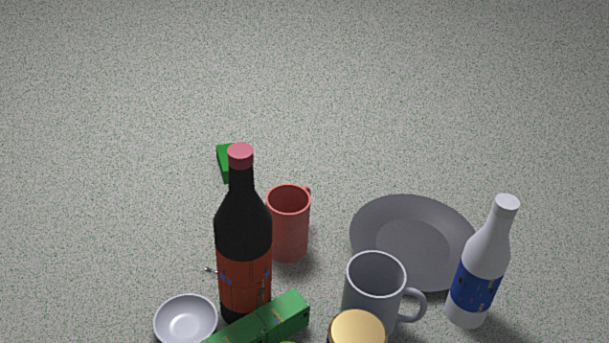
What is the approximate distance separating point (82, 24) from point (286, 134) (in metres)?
0.718

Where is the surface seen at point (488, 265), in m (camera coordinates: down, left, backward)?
(0.123, -0.240, -0.744)

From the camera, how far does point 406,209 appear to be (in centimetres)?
100.5

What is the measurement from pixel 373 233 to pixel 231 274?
312 millimetres

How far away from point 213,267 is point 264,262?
0.617 ft

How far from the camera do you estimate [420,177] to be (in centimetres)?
108.8

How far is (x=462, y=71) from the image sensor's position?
4.588 ft

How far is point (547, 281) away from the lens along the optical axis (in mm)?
911

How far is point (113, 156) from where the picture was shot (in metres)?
1.093

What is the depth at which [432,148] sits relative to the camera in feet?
3.798

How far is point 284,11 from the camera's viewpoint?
161.2cm

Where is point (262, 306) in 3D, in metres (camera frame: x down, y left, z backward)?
(0.188, 0.058, -0.789)

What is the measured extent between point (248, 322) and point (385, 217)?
33.5cm

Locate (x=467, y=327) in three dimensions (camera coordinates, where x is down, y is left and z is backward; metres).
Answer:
(0.227, -0.238, -0.832)

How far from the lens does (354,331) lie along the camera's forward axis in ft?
2.275

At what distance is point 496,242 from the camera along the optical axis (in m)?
0.731

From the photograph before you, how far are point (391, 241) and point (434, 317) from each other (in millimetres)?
153
